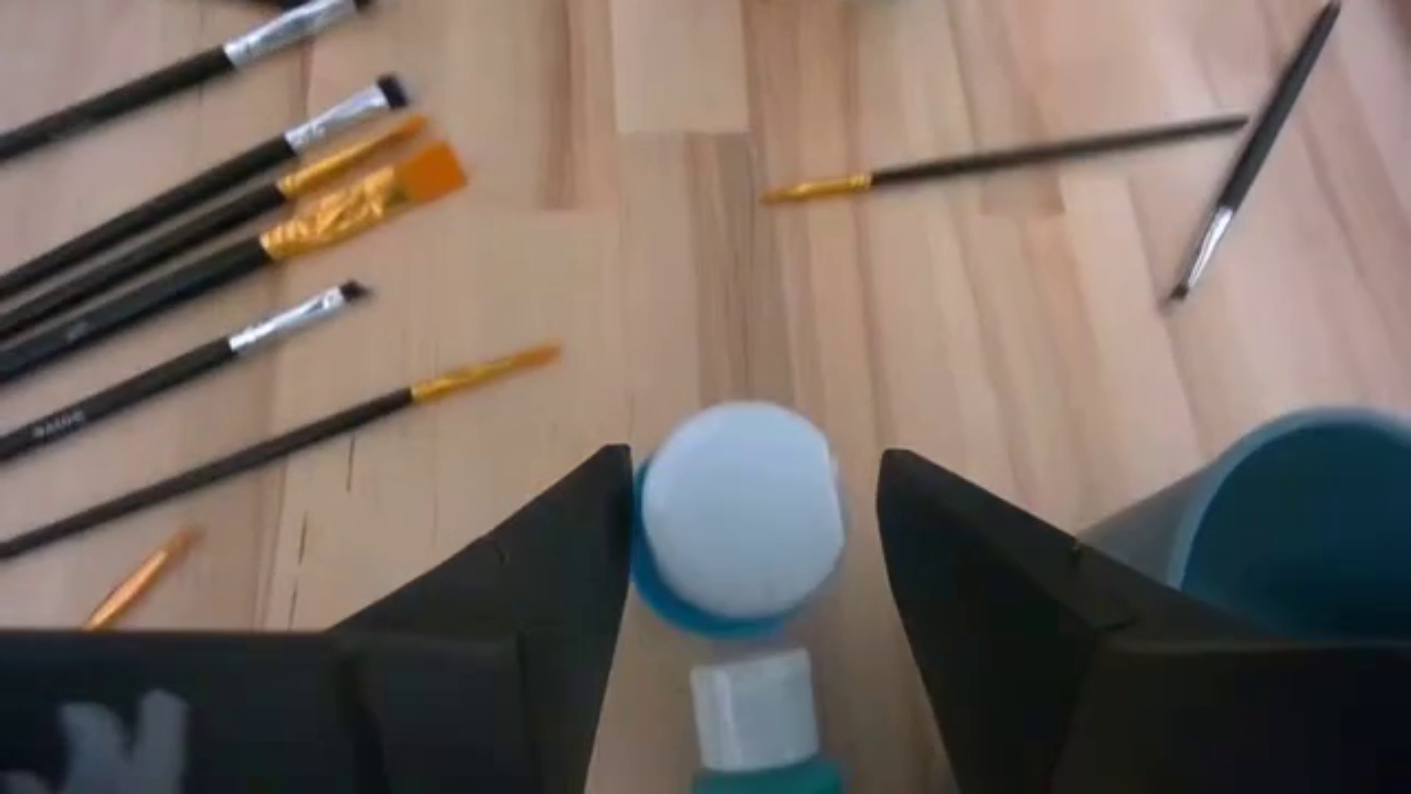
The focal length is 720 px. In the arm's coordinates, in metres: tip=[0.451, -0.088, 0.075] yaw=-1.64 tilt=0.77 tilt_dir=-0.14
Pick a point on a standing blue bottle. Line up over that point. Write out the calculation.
Standing blue bottle: at (739, 537)
Going straight down, the gripper lands at: (768, 521)
Error right in the image ≈ -0.006 m
Error up in the image ≈ -0.005 m
Image right, in the arm's axes = (cos(yaw), sin(yaw)) = (cos(-1.64), sin(-1.64)) = (-0.069, -0.998)
Image up, in the arm's axes = (-sin(yaw), cos(yaw)) = (0.998, -0.069)
Move = error right × image right + error up × image up = -0.006 × (-0.069, -0.998) + (-0.005) × (0.998, -0.069) = (-0.005, 0.006) m
New position = tip + move = (0.451, -0.088) + (-0.005, 0.006) = (0.446, -0.082) m
Length of the move = √((-0.005)² + 0.006²) = 0.008 m
Lined up before moving (within 0.02 m)? 0.008 < 0.02, so yes
